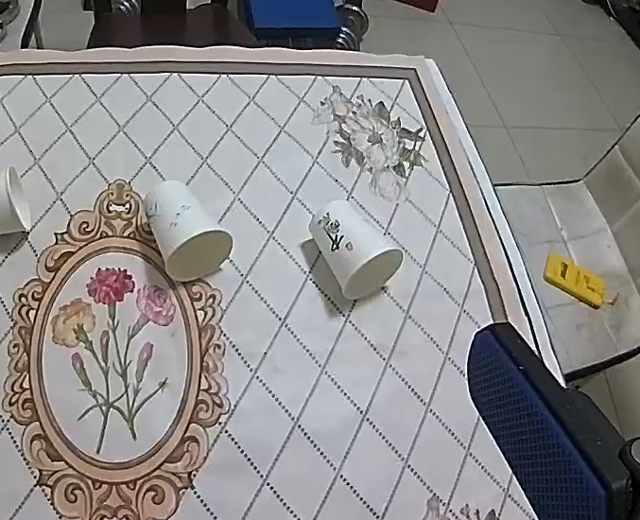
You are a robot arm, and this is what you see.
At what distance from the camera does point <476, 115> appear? 191.0 centimetres
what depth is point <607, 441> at 8.3 centimetres
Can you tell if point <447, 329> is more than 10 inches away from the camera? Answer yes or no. yes
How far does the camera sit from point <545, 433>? 9.0 centimetres
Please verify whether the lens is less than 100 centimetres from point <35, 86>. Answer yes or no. yes
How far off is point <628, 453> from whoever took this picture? 7.9 centimetres
